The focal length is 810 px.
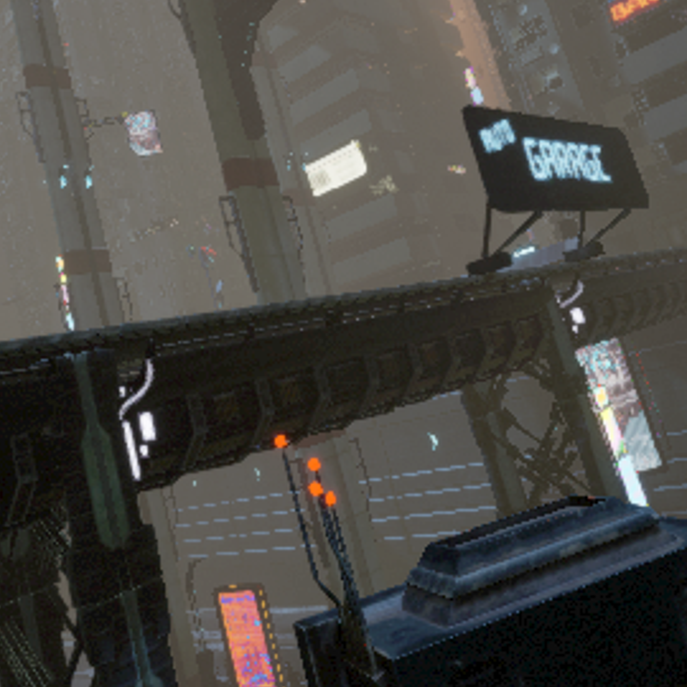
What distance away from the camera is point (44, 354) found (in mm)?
10215

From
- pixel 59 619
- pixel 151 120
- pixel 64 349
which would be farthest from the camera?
pixel 151 120

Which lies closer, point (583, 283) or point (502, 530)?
point (502, 530)

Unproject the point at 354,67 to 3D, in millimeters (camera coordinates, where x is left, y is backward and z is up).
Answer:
(-673, -54523, 19355)

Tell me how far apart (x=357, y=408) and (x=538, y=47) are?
3618 centimetres

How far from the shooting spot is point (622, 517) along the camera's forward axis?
230 inches

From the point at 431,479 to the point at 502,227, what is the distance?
29.6 m

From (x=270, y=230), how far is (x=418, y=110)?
33.0 metres

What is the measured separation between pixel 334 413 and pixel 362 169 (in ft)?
136

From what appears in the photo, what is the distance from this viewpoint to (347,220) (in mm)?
55180

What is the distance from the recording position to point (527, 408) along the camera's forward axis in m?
36.5

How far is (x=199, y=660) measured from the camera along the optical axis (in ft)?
106

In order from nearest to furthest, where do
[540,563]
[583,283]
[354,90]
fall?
1. [540,563]
2. [583,283]
3. [354,90]

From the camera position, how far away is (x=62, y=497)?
32.6 ft

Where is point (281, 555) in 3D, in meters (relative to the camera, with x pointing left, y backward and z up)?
(3.70, -46.75, -11.17)

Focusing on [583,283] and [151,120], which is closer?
[583,283]

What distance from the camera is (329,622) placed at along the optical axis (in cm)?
576

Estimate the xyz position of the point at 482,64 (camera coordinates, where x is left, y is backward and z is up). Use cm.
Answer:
(-1314, -7694, 2722)

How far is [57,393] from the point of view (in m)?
9.53

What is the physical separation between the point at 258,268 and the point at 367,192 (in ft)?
96.3

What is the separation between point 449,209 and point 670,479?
2901 centimetres

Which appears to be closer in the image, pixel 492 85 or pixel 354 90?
pixel 354 90

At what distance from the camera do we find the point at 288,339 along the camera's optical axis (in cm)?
1271
